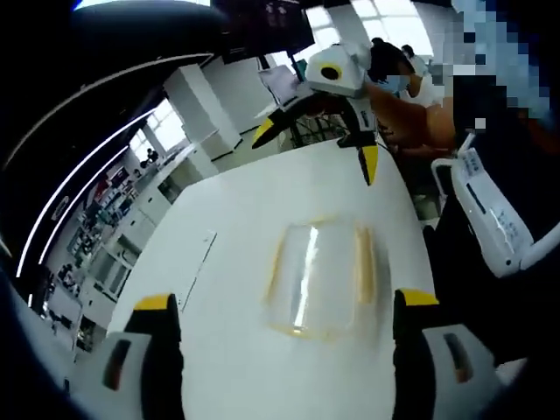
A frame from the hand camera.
(1) Given 0.3 m, is the spot at pixel x=375, y=157 nearer the camera than that? Return a boolean.
Solution: True
(2) Not the pixel distance, the real one: how far is the spot at pixel x=255, y=143 from the white table at x=235, y=210? Answer in a sentence.
Solution: Taking depth into account, the spot at pixel x=255, y=143 and the white table at x=235, y=210 are 0.405 m apart.
(3) Work out how far the spot at pixel x=375, y=157 is from the spot at pixel x=300, y=166. Answer in a sentence.
Solution: The vector from the spot at pixel x=375, y=157 to the spot at pixel x=300, y=166 has a length of 0.462 m.
(4) how far between the spot at pixel x=332, y=332 and the spot at pixel x=254, y=95
Answer in a sentence.
Solution: In the real scene, the spot at pixel x=332, y=332 and the spot at pixel x=254, y=95 are separated by 4.911 m, point to point.
(5) If I'm looking through this camera, how far away is the white table at x=235, y=210? Answer in a sentence.
Solution: In this image, the depth of the white table at x=235, y=210 is roughly 0.622 m.
